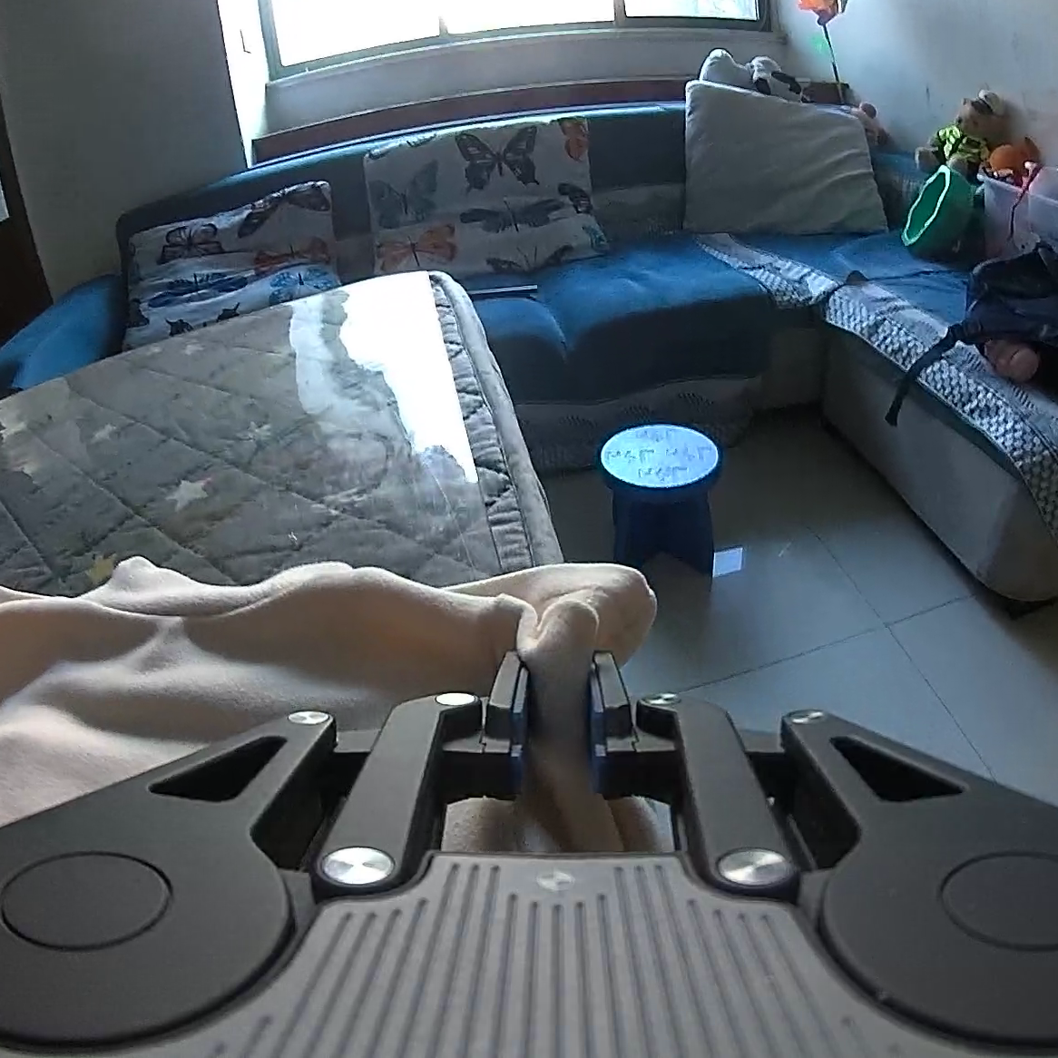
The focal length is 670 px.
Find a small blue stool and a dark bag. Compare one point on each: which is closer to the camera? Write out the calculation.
Small blue stool: pixel (662, 496), depth ≈ 109.4 cm
Dark bag: pixel (1055, 324), depth ≈ 91.5 cm
Comparison: 91.5 < 109.4
Closer: dark bag
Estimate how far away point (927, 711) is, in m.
0.890
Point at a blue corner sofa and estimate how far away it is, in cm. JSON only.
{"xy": [647, 288], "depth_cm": 144.4}
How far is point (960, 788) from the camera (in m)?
0.063
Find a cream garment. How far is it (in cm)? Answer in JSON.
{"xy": [193, 651], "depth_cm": 16.4}
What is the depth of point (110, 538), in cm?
27.6
